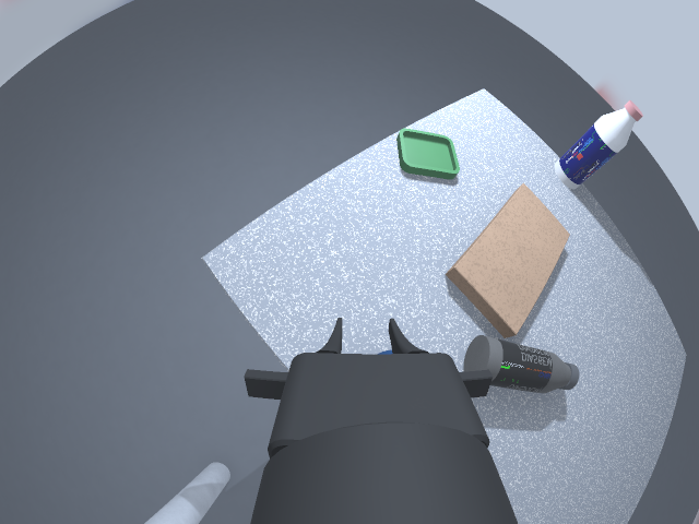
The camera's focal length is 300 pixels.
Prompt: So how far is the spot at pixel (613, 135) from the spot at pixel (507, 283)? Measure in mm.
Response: Around 289 mm.

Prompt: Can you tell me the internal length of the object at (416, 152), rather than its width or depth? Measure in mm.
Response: Around 66 mm.

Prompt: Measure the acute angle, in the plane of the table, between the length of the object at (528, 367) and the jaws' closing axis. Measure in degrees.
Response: Around 14 degrees.

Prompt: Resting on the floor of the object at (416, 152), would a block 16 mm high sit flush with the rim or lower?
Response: Nope.

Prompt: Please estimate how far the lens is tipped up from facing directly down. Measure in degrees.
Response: Around 23 degrees.

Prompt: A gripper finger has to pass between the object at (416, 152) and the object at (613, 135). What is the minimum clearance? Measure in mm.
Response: Around 213 mm.

